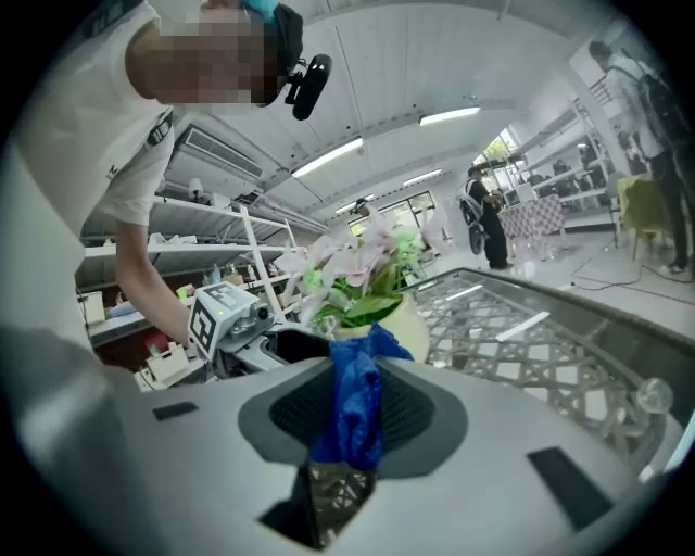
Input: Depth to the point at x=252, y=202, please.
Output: Close to 2.62 m.
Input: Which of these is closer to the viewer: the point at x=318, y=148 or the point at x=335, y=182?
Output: The point at x=318, y=148, by the look of it.
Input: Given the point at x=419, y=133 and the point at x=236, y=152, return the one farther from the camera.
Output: The point at x=419, y=133, by depth.
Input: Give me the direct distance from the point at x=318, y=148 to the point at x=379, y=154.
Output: Roughly 1.52 m in a straight line.
